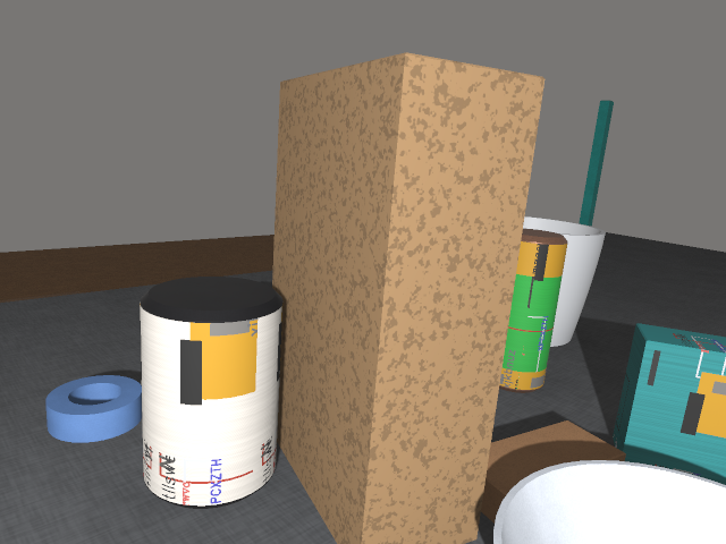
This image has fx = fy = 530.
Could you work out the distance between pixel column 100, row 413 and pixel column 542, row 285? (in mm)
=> 330
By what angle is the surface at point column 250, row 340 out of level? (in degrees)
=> 90
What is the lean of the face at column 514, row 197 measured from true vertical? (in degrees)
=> 0
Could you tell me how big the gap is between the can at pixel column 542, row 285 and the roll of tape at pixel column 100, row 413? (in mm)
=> 277
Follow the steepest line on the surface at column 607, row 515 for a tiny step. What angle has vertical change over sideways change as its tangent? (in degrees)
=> 46
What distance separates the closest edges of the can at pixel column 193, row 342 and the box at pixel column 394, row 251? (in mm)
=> 8
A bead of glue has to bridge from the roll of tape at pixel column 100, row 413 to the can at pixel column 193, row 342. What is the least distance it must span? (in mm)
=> 37
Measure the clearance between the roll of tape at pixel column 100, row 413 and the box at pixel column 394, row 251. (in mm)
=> 85
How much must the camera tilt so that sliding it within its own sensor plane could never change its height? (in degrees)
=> 77
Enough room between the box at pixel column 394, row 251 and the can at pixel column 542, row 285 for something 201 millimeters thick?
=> No.
